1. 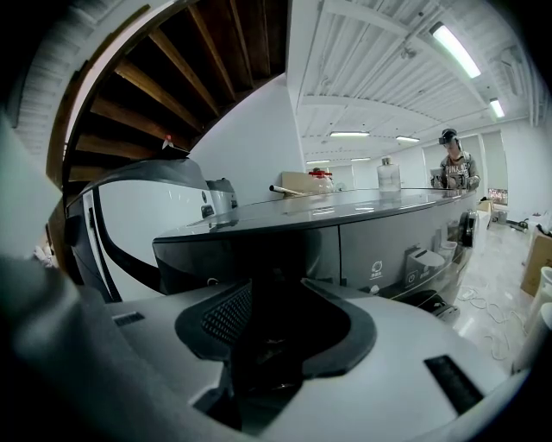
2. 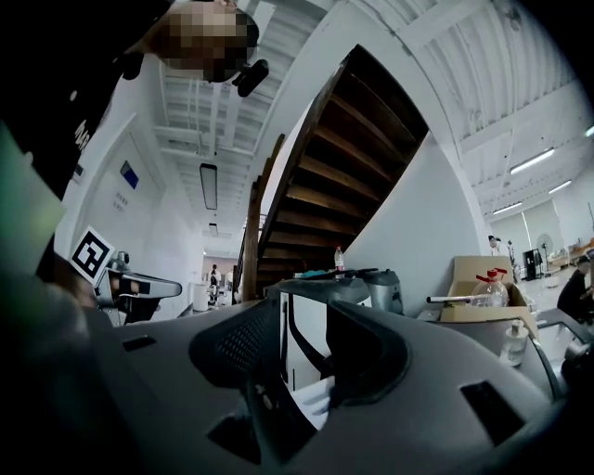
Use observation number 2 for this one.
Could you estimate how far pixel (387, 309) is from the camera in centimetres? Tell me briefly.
The camera is separated from pixel (387, 309) by 96 cm.
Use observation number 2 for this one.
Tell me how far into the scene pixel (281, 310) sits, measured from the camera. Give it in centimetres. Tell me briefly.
Pixel (281, 310) is at a depth of 75 cm.
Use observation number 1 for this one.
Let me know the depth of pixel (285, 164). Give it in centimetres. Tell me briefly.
The camera depth at pixel (285, 164) is 148 cm.
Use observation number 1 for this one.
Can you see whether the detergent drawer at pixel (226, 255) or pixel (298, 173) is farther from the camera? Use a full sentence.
Of the pair the detergent drawer at pixel (226, 255) and pixel (298, 173), the one farther out is pixel (298, 173).
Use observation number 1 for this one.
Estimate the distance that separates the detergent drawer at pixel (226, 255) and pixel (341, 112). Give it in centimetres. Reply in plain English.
Straight-line distance, the detergent drawer at pixel (226, 255) to pixel (341, 112): 343 cm.
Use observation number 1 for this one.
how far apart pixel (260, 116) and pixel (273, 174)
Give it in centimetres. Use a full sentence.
The segment joining pixel (260, 116) and pixel (273, 174) has a length of 74 cm.
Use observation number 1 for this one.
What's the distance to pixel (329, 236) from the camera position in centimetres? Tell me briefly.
The camera sees pixel (329, 236) at a depth of 10 cm.
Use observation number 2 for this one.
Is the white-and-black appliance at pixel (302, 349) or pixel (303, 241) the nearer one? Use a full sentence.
Looking at the white-and-black appliance at pixel (302, 349) and pixel (303, 241), the camera sits closer to the white-and-black appliance at pixel (302, 349).
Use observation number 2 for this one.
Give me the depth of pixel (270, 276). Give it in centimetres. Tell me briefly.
Pixel (270, 276) sits 199 cm from the camera.
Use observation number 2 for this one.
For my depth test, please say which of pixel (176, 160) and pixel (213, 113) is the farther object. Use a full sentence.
When pixel (176, 160) and pixel (213, 113) are compared by camera distance, the farther is pixel (176, 160).
